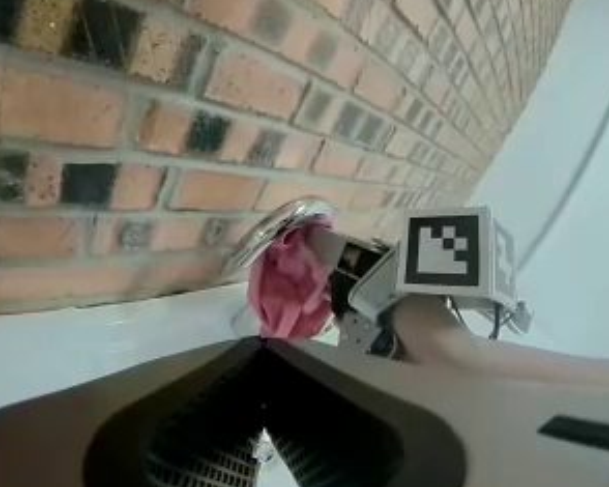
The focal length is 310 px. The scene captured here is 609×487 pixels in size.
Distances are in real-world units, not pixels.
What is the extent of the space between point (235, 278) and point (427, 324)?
324mm

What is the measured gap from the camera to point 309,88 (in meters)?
0.314

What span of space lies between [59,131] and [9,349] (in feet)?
0.789

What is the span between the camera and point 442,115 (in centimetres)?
61.2

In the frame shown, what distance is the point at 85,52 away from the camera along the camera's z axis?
0.496 feet

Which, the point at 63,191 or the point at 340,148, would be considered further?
the point at 340,148

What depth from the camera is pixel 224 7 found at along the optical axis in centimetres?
19.1

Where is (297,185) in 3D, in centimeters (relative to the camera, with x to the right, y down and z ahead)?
(-0.9, -7.9, 42.3)

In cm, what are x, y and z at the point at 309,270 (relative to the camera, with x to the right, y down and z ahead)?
(0.6, 3.0, 34.5)

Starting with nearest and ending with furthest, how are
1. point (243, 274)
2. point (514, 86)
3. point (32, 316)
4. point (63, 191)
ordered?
point (63, 191) < point (32, 316) < point (243, 274) < point (514, 86)

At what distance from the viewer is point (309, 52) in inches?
10.96

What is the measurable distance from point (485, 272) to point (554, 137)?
156.7 centimetres

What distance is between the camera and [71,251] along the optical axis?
25.3 centimetres

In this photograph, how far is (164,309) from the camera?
0.393m

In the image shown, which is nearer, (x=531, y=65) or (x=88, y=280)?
(x=88, y=280)

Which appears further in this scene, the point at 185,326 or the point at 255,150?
the point at 185,326

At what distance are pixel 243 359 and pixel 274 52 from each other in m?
0.262

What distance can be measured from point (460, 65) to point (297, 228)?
49.6 centimetres

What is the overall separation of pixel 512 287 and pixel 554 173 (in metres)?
1.497

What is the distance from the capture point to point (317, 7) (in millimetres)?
245

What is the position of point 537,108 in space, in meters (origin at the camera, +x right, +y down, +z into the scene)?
(1.143, -0.588, 1.248)

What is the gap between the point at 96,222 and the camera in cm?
25.2

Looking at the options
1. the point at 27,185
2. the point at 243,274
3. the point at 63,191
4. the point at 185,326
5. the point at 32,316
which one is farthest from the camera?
the point at 243,274
